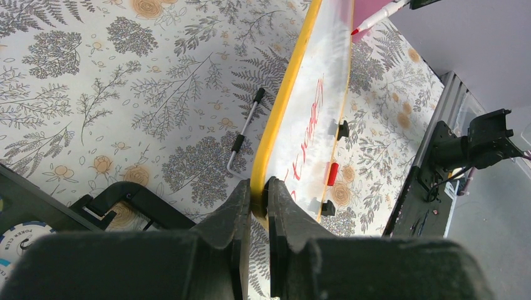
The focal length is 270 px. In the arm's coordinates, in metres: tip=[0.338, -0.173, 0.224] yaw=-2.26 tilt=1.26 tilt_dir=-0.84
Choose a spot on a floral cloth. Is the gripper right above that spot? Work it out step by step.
Floral cloth: at (133, 76)
Spot straight below the gripper: (190, 222)
Error right in the picture ≈ -0.093 m
Error up in the picture ≈ 0.180 m
Picture right, in the arm's axes = (cos(yaw), sin(yaw)) = (cos(-2.26), sin(-2.26)) = (-0.636, -0.772)
Picture up, in the arm's axes = (-sin(yaw), cos(yaw)) = (0.772, -0.636)
Move = error right × picture right + error up × picture up = -0.093 × (-0.636, -0.772) + 0.180 × (0.772, -0.636) = (0.198, -0.043) m
Goal = tip + move = (0.338, -0.173) + (0.198, -0.043) = (0.536, -0.216) m
Length of the move = √(0.198² + (-0.043)²) = 0.203 m
Lined up (within 0.02 m)? 0.203 ≥ 0.02, so no
